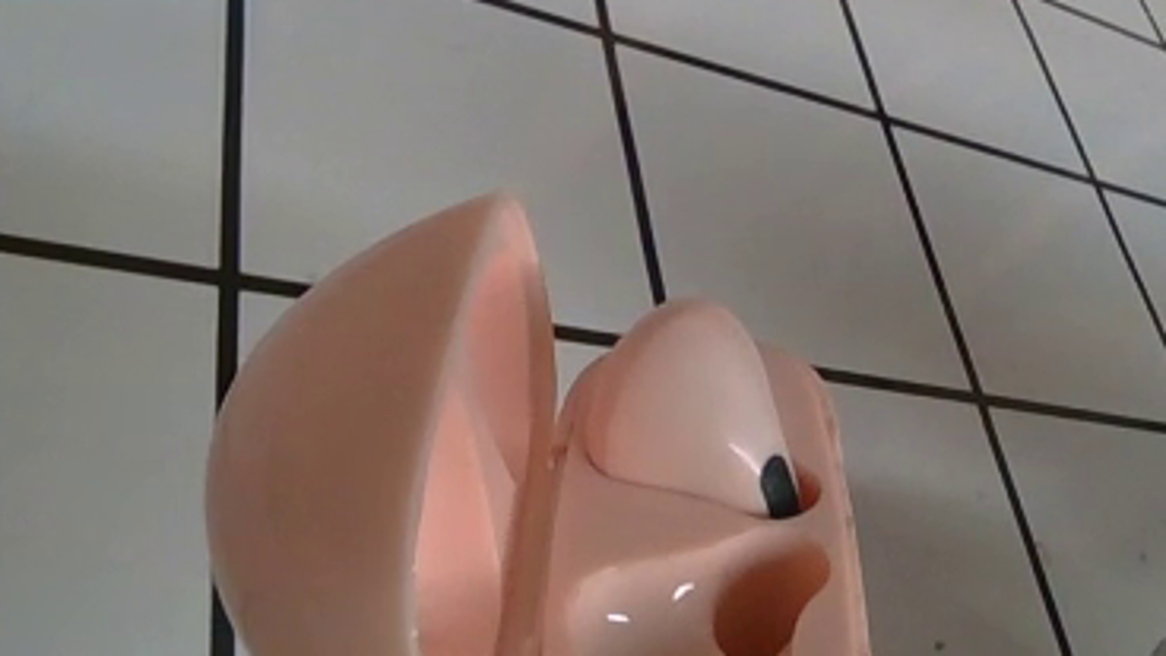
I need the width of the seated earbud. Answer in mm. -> ~13 mm
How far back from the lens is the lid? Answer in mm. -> ~67 mm
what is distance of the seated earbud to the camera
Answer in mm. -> ~84 mm
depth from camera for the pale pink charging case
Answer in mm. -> ~70 mm
